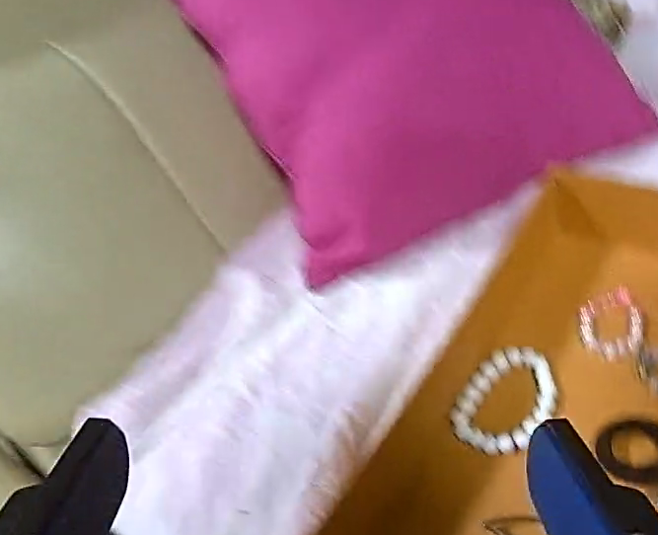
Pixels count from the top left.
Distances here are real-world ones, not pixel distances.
what is distance between the spot at x=486, y=208 and the spot at x=139, y=457
Answer:
Straight line: 13.1 in.
what is distance between the spot at x=429, y=405 and the spot at x=431, y=211
Answer:
Straight line: 7.2 in.
what is distance between the spot at x=248, y=454 and the spot at x=59, y=323
Answer:
Straight line: 7.1 in.
Is the spot at x=431, y=211 in excess of 40 in from the lens? Yes or no?
Answer:
no
How far from the camera would you say the spot at x=248, y=454 is?
Answer:
The spot at x=248, y=454 sits about 14.9 in away.
I want the one farther from the camera, the spot at x=429, y=405 or the spot at x=263, y=340.
Answer:
The spot at x=263, y=340 is more distant.
